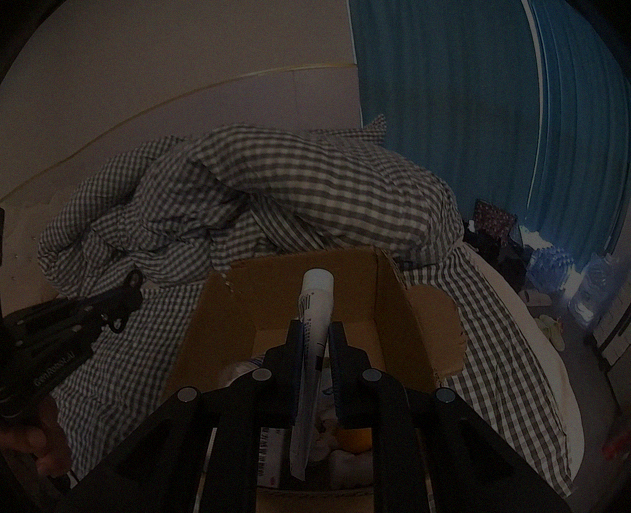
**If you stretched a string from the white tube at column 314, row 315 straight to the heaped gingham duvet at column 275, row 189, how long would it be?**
25.8 cm.

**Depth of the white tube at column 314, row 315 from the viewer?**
13.3 cm.

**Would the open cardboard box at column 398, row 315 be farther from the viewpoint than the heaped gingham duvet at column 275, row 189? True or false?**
False.

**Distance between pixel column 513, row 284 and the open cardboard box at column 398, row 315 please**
142.7 cm.

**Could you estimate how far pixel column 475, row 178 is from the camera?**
141.7 cm.

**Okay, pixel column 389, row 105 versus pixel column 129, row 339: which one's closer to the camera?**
Pixel column 129, row 339.

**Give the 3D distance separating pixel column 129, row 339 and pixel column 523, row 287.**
184.8 cm.

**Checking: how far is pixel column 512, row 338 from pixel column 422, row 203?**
27.6 cm.

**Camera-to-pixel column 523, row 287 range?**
109.9 cm.

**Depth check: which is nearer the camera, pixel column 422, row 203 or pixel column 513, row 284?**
Pixel column 422, row 203.

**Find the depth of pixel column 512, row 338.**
29.5 cm.

